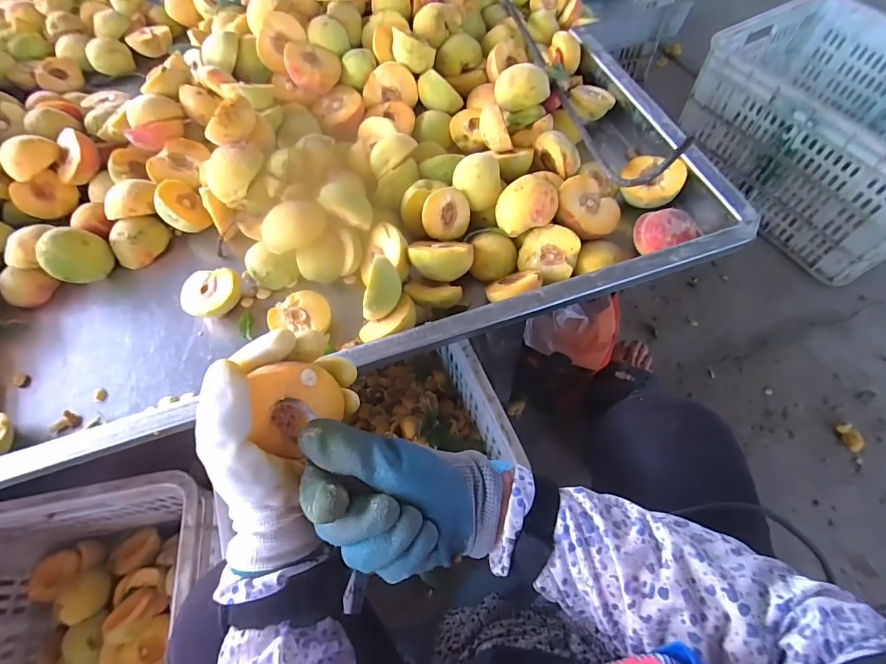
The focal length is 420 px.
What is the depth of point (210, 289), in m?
0.44
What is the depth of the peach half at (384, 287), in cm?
39.8
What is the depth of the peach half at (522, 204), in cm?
45.5
